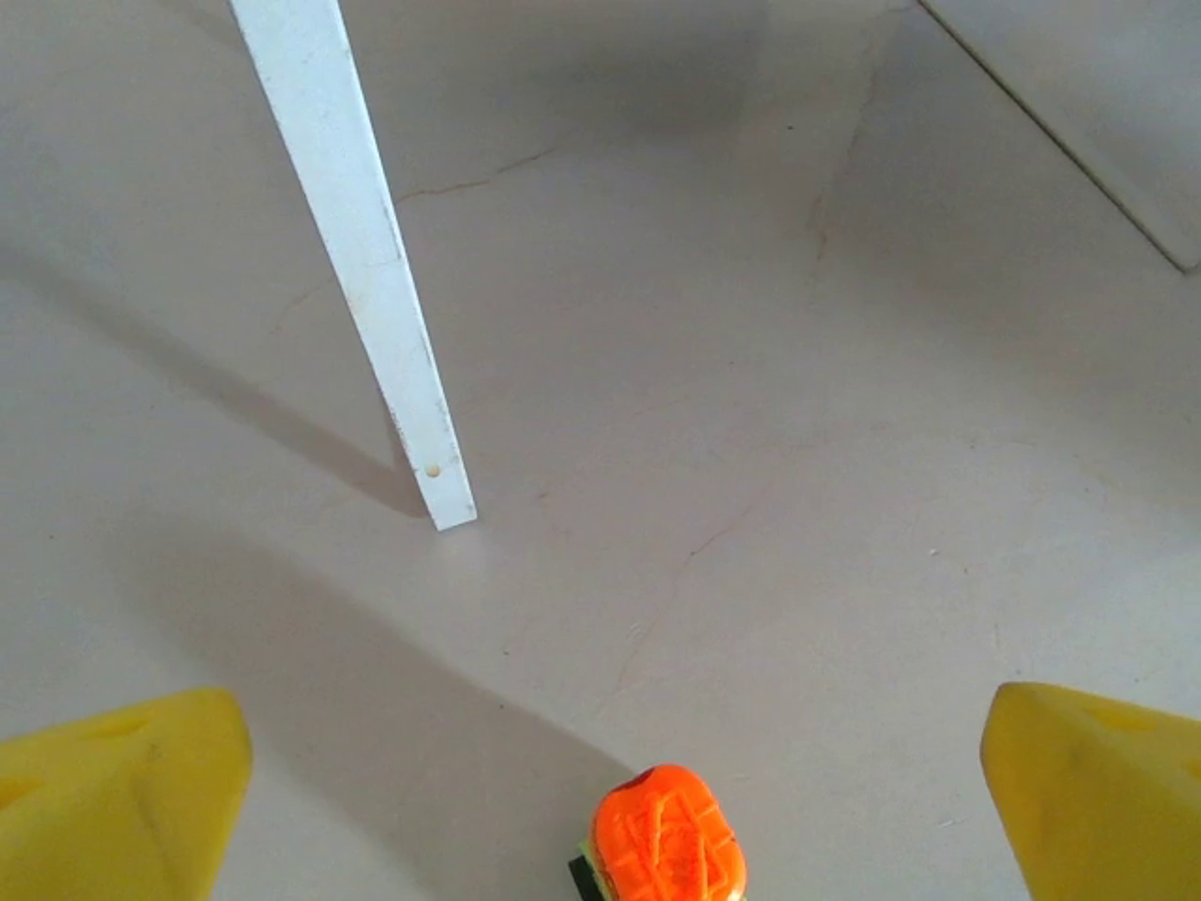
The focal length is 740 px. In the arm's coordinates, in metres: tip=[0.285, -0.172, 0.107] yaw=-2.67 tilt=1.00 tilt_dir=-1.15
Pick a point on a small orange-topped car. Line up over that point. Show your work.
Small orange-topped car: at (661, 843)
Where the gripper would land: (585, 806)
Error right in the picture ≈ 0.013 m
Error up in the picture ≈ -0.010 m
Picture right, in the arm's axes = (cos(yaw), sin(yaw)) = (cos(-2.67), sin(-2.67)) = (-0.891, -0.454)
Picture up, in the arm's axes = (-sin(yaw), cos(yaw)) = (0.454, -0.891)
Move = error right * picture right + error up * picture up = 0.013 * (-0.891, -0.454) + (-0.010) * (0.454, -0.891) = (-0.016, 0.003) m
New position = tip + move = (0.285, -0.172) + (-0.016, 0.003) = (0.269, -0.169) m
Distance to move = sqrt((-0.016)^2 + 0.003^2) = 0.016 m
Lined up before moving (within 0.02 m)? 0.016 < 0.02, so yes
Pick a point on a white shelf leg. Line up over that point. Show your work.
White shelf leg: at (297, 42)
Where the gripper would land: (585, 806)
Error right in the picture ≈ -0.040 m
Error up in the picture ≈ 0.067 m
Picture right, in the arm's axes = (cos(yaw), sin(yaw)) = (cos(-2.67), sin(-2.67)) = (-0.891, -0.454)
Picture up, in the arm's axes = (-sin(yaw), cos(yaw)) = (0.454, -0.891)
Move = error right * picture right + error up * picture up = -0.040 * (-0.891, -0.454) + 0.067 * (0.454, -0.891) = (0.066, -0.042) m
New position = tip + move = (0.285, -0.172) + (0.066, -0.042) = (0.351, -0.214) m
Distance to move = sqrt(0.066^2 + (-0.042)^2) = 0.078 m
Lined up before moving (within 0.02 m)? 0.078 >= 0.02, so no
